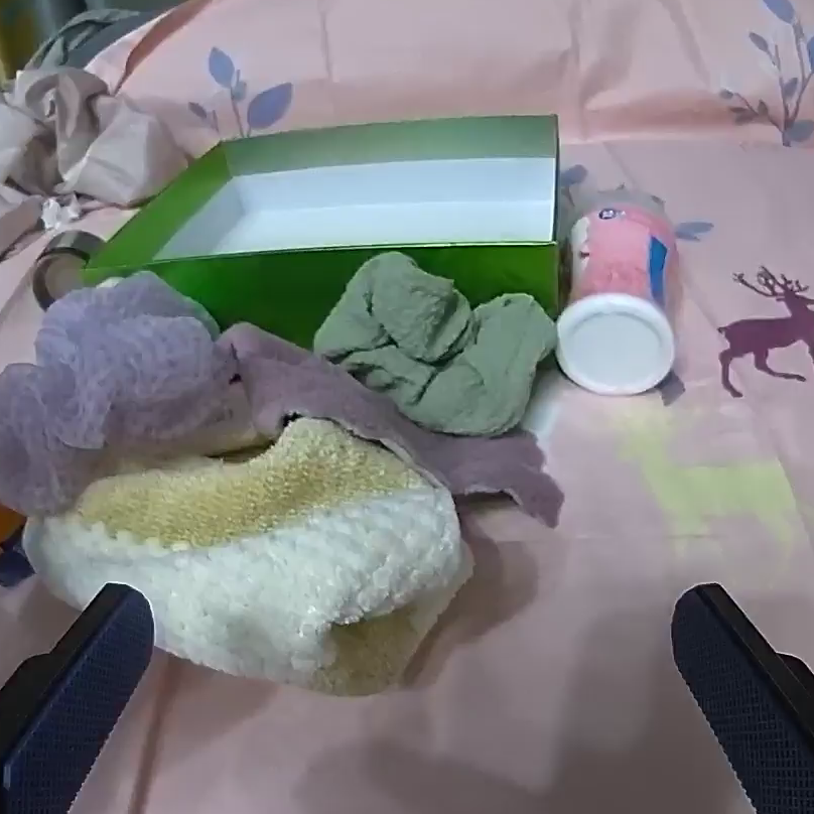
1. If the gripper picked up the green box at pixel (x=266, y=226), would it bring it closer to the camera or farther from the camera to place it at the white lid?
Closer.
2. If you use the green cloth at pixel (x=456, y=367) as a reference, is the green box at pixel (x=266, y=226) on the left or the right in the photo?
Left.
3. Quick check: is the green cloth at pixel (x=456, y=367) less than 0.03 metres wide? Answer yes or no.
No.
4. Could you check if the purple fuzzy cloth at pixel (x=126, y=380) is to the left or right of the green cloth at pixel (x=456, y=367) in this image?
Left.
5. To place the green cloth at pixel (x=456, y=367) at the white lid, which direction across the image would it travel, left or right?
Right.
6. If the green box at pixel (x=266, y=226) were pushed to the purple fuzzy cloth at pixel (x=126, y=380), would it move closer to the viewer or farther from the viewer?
Closer.
